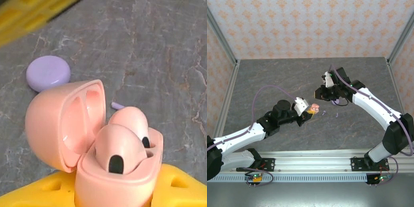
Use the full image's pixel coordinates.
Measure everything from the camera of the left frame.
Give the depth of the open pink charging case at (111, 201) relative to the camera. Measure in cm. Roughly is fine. I'd say 7cm.
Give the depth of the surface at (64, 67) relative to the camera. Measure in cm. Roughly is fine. I'd say 35cm.
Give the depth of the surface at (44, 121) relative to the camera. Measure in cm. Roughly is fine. I'd say 8cm.
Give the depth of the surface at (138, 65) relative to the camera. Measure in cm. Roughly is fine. I'd say 38cm.
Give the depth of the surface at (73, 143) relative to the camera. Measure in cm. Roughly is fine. I'd say 9cm.
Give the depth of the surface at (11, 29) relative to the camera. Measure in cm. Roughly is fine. I'd say 11cm.
